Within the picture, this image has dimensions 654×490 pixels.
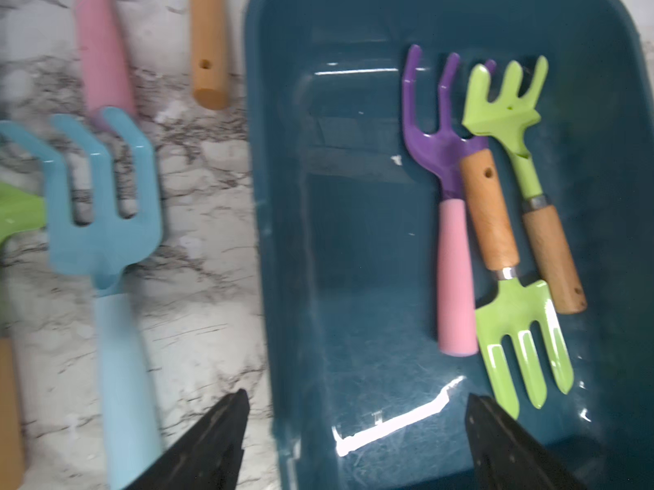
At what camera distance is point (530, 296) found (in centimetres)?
20.0

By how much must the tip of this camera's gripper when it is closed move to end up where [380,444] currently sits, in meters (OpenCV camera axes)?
(0.028, 0.080, 0.095)

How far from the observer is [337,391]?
0.625ft

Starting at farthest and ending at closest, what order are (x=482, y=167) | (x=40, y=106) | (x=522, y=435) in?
(x=40, y=106)
(x=482, y=167)
(x=522, y=435)

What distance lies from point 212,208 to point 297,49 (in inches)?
4.52

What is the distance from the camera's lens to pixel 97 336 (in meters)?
0.18

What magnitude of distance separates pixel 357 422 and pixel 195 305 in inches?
5.30

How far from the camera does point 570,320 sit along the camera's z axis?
208mm

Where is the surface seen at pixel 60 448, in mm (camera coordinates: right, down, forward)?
(-161, 116, 184)

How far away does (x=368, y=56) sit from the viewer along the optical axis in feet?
0.67

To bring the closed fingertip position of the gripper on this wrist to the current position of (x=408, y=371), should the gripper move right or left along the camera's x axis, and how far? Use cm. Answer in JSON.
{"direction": "right", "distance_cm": 5.0}

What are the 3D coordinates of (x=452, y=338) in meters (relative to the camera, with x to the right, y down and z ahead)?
(0.086, 0.060, 0.178)

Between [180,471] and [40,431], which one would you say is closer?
[180,471]

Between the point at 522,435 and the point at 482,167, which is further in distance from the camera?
the point at 482,167

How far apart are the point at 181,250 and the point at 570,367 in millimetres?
309

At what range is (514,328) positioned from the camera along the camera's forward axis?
19.9 centimetres

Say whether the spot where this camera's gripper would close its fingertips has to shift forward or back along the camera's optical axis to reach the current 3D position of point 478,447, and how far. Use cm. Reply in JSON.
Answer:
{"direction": "back", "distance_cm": 1.9}

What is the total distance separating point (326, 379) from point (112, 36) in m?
0.26

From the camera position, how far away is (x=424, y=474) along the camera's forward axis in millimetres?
189

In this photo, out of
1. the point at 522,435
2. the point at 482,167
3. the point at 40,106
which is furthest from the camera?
the point at 40,106

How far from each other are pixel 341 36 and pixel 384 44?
1.31 inches

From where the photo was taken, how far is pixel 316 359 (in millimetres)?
191

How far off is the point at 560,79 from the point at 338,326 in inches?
10.23

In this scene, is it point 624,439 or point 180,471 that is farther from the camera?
point 624,439

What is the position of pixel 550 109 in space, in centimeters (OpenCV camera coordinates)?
(19.4, -11.0, 22.0)

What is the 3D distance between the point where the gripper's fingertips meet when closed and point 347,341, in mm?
102

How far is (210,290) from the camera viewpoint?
19.8 cm
